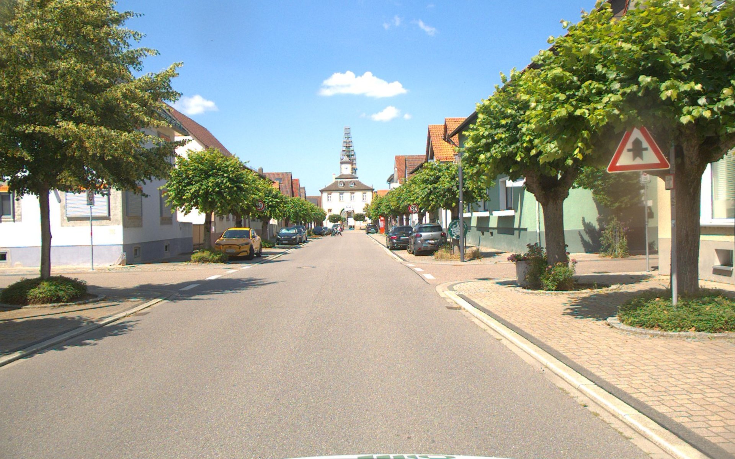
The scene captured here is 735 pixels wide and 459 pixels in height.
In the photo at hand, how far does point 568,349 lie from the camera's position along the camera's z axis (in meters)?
7.71

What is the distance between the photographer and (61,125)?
11.6m

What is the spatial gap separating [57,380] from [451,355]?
4.42 m

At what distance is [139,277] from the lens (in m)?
20.6

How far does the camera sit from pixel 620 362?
6.88m

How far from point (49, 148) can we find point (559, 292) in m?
11.3

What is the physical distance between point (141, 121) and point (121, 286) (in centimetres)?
640

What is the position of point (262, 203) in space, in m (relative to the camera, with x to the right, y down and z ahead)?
(-6.79, -1.30, 37.82)

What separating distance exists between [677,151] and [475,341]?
368 cm

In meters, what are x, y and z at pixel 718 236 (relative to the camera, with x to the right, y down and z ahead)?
(7.45, 0.21, 13.34)

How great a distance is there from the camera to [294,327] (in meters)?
9.29

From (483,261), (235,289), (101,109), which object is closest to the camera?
(101,109)

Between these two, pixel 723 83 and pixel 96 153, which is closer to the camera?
pixel 723 83

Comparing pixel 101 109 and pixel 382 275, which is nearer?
pixel 101 109

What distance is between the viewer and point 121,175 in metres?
14.6

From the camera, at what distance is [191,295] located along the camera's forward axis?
14.8 metres

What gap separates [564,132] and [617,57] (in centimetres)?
143

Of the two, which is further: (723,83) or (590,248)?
(590,248)

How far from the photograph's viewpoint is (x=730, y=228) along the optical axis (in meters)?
13.0

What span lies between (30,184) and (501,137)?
10175mm

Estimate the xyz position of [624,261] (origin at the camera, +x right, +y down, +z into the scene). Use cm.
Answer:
(906, 122, 2235)

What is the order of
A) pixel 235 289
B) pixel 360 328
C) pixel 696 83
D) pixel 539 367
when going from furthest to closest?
pixel 235 289 > pixel 360 328 > pixel 696 83 > pixel 539 367

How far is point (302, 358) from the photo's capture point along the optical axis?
710 cm
